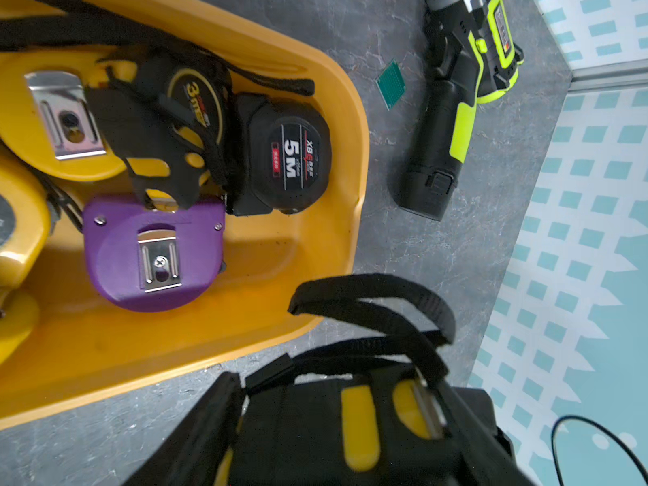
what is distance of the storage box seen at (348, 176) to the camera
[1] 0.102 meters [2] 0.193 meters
[2]
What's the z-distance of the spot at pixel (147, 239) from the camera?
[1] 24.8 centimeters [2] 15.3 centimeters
[2]
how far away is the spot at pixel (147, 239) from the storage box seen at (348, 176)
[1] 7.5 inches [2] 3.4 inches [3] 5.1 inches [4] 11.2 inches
[3]
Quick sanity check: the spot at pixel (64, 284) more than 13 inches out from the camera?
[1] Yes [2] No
[2]
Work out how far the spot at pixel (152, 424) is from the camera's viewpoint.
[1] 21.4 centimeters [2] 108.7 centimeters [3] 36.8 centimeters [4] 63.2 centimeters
[1]
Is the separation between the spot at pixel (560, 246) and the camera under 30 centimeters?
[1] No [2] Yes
[1]
